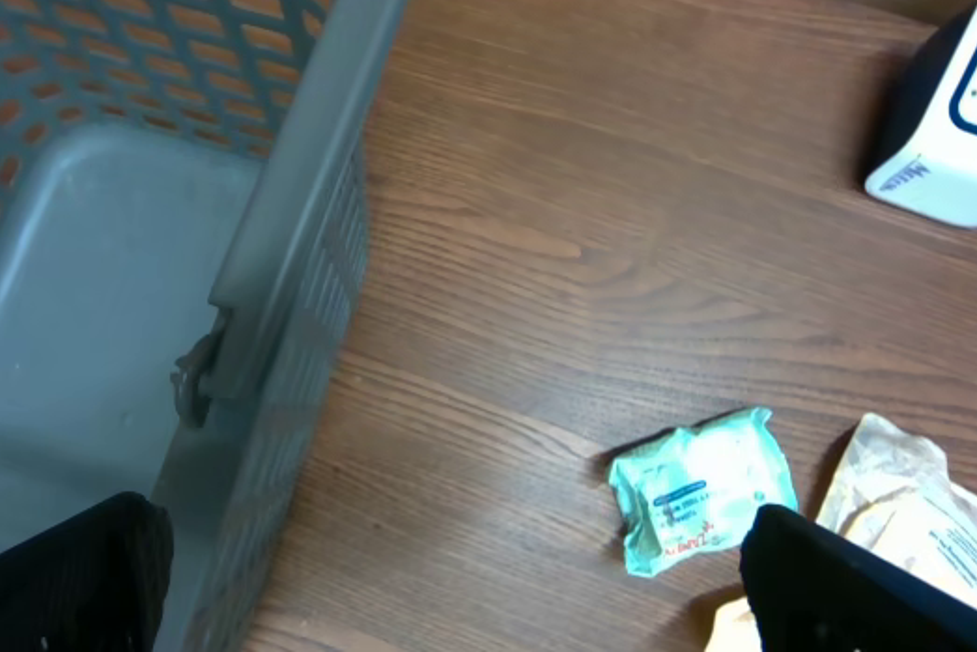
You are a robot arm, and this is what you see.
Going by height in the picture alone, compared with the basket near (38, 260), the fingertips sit lower.
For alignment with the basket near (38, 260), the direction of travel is left.
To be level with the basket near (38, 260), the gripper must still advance 11.6 inches.
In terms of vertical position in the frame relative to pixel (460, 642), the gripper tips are further up.
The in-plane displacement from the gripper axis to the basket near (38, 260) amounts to 10.5 inches left and 2.6 inches down.
